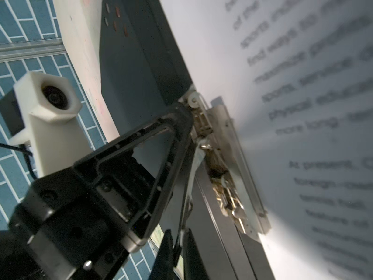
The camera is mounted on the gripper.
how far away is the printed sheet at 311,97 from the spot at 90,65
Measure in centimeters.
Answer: approx. 35.9 cm
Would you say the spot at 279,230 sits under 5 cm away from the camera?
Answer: no
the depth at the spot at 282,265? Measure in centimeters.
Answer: approx. 9.3 cm
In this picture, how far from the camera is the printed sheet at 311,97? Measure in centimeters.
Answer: approx. 5.4 cm
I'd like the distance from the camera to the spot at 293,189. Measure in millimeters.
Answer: approx. 71 mm
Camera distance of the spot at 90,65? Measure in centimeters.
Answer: approx. 30.0 cm
